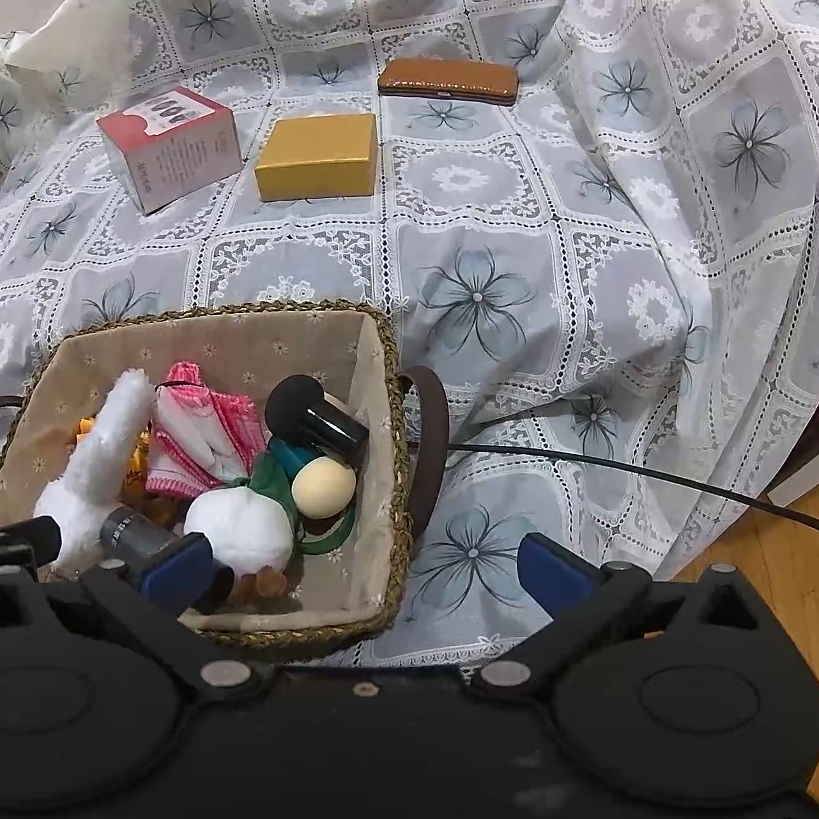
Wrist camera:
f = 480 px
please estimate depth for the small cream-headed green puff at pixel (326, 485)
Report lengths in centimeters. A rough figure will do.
The depth is 25 cm.
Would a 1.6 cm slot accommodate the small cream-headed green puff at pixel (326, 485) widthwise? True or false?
False.
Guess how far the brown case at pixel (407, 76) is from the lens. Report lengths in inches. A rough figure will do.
The depth is 16 in.
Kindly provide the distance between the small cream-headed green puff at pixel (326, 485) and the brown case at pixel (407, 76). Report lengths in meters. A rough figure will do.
About 0.44 m, straight-line.
